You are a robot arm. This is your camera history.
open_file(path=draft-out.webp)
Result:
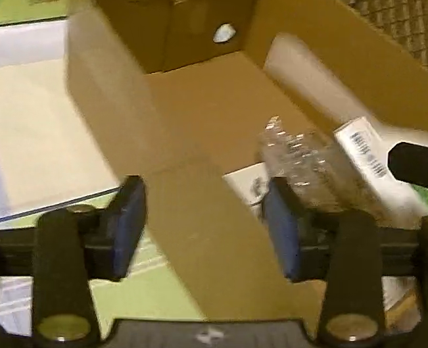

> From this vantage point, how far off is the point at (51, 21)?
Roughly 20.2 in
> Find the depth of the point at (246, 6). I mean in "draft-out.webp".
Roughly 19.3 in
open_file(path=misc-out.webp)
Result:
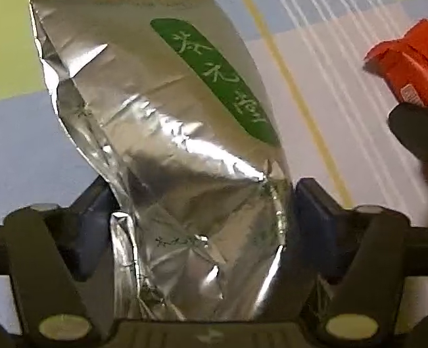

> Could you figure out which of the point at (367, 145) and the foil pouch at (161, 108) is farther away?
The point at (367, 145)
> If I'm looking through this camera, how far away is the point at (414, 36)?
Roughly 7.4 in
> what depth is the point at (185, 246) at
Roughly 5.3 in
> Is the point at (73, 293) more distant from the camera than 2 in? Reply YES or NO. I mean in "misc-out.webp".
YES
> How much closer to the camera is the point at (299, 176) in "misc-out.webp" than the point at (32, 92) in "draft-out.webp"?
9.9 in
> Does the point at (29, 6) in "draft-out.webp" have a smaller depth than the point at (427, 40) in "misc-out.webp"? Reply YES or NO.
NO
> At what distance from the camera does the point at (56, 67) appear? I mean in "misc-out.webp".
Roughly 5.6 in
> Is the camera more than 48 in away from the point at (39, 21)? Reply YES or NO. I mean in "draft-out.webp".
NO
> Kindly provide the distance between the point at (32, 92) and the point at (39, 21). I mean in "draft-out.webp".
Roughly 4.7 in
